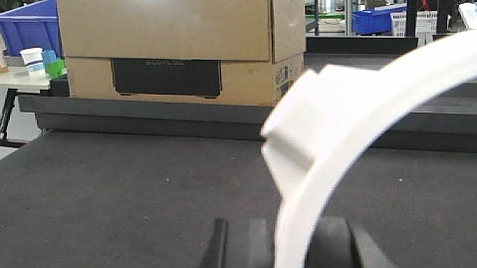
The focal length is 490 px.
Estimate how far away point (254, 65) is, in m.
0.964
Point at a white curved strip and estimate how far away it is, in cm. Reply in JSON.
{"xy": [338, 109], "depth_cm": 8.7}
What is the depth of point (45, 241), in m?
0.724
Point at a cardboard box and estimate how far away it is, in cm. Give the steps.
Position in the image: (193, 47)
Edges: (63, 48), (304, 48)
Size in pixels = 304 - 63 = 241 px
Real size ≈ 51.6 cm
Distance = focal length × real size / size in pixels = 490 × 51.6 / 241 = 104.9 cm
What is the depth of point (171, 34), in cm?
98.1
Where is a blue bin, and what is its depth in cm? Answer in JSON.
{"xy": [30, 26], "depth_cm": 174.7}
